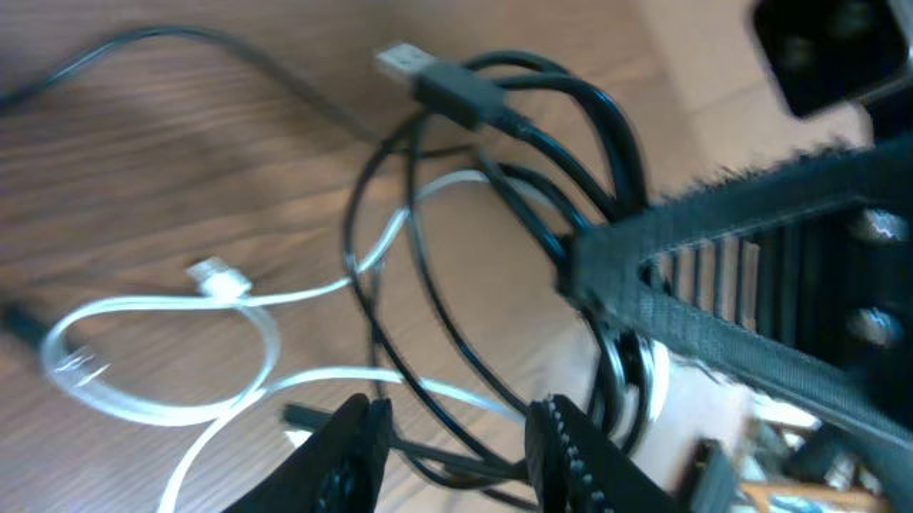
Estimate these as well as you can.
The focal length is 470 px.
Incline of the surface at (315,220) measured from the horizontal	0°
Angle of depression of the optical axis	49°
